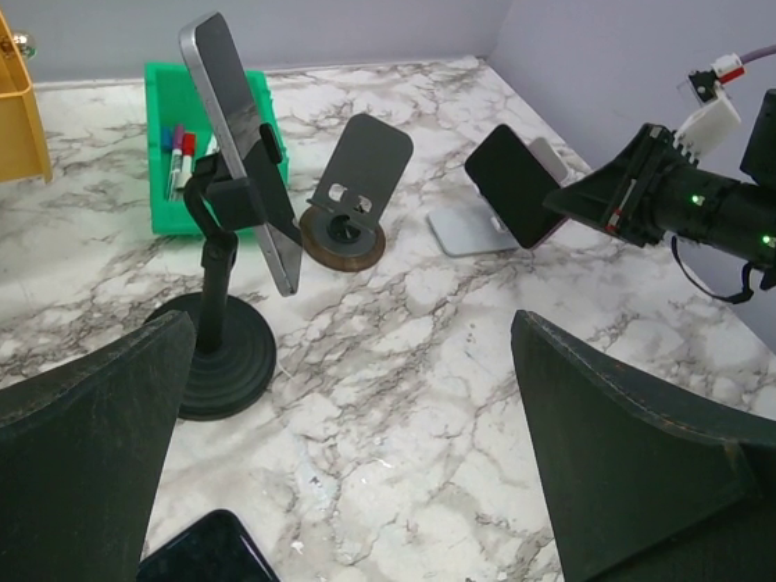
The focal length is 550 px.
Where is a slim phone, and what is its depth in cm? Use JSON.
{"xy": [505, 171], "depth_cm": 57.6}
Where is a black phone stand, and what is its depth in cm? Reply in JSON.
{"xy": [235, 356], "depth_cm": 43.9}
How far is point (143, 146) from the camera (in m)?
0.575
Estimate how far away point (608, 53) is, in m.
0.785
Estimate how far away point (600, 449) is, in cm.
9.2
